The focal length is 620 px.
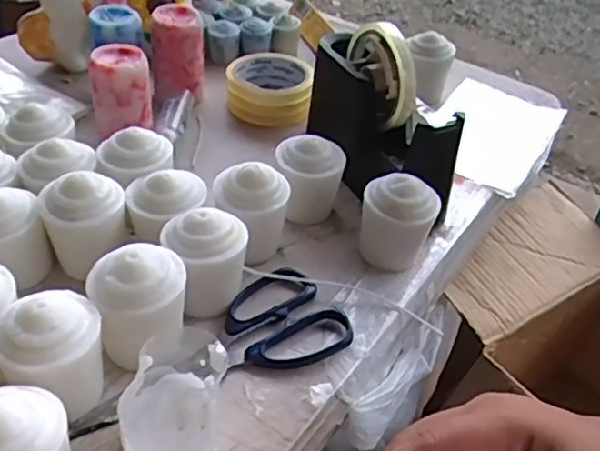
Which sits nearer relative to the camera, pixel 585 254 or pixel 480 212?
pixel 480 212

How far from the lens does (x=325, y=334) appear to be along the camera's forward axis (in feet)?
1.414

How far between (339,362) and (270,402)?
0.056 metres

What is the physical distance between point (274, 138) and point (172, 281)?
321 millimetres

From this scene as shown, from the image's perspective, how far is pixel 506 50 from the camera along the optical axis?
261.2cm

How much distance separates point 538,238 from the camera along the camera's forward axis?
2.274ft

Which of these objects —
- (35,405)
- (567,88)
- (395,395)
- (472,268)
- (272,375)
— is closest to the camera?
(35,405)

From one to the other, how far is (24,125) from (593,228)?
606 millimetres

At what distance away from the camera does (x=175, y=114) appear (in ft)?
1.965

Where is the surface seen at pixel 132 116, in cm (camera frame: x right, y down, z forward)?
(-15.1, -9.8, 55.4)

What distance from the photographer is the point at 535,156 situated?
0.671 m

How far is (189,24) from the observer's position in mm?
606

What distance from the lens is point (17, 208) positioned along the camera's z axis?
1.388 feet

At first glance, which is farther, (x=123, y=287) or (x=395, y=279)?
(x=395, y=279)

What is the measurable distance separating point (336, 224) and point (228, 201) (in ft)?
0.375

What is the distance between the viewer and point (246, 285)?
1.470ft

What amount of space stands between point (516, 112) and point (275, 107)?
0.279 m

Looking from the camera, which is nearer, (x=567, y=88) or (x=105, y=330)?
(x=105, y=330)

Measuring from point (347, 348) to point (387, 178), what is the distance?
5.19 inches

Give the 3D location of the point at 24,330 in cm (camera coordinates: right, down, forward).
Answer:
(-14.6, 5.5, 32.6)

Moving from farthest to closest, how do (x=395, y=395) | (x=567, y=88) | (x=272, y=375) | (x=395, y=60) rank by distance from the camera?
(x=567, y=88) > (x=395, y=60) > (x=395, y=395) > (x=272, y=375)

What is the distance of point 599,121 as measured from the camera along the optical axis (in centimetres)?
227.3

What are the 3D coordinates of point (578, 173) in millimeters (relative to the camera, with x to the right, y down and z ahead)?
(942, -177, 2082)
